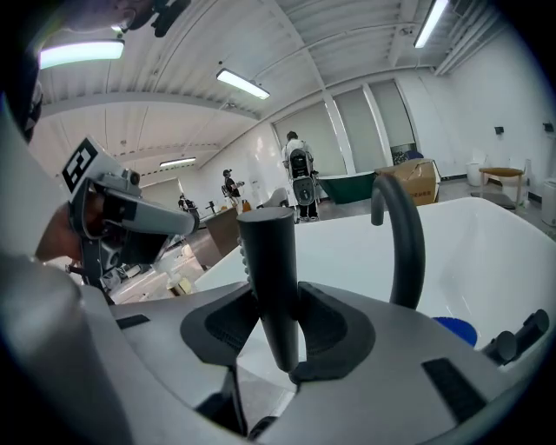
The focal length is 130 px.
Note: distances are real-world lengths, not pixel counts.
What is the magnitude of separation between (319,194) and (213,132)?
372.4cm

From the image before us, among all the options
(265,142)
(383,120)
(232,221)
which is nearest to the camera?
(232,221)

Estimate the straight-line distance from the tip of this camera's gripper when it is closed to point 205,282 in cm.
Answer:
64.2

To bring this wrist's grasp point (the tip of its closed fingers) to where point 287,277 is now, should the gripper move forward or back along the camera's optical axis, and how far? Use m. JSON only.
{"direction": "back", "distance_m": 0.030}

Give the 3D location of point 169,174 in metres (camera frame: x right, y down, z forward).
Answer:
(-4.652, -1.922, 4.600)

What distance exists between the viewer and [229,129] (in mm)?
3582

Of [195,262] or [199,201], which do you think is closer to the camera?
[195,262]

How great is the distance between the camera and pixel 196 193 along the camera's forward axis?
561.5 centimetres

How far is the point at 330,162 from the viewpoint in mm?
3237

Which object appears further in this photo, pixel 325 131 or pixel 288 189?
pixel 288 189

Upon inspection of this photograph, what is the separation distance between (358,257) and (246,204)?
443.8 cm

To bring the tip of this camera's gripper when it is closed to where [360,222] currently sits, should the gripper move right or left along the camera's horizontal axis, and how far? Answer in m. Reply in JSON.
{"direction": "right", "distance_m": 0.510}

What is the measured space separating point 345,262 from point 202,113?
3747 millimetres

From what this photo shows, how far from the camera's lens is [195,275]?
192.1cm

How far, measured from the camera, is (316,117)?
2933mm

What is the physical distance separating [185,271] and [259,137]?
4087 millimetres

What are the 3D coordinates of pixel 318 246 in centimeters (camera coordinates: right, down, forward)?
(23.9, 16.2, 74.0)

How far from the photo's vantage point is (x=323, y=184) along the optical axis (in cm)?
282.0

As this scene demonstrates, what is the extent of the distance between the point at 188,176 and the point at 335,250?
22.120 feet

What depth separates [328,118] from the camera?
9.188 ft

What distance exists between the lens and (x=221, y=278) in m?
0.62

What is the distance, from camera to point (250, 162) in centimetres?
419.7

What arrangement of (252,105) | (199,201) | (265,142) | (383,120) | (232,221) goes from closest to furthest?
(232,221) < (383,120) < (252,105) < (265,142) < (199,201)

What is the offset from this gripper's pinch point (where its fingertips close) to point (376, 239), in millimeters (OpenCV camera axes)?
(540, 59, 500)

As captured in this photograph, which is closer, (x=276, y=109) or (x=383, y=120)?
(x=383, y=120)

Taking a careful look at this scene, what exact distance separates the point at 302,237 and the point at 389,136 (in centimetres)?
352.8

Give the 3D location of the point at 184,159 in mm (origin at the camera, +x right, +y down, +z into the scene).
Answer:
(-3096, -1975, 3640)
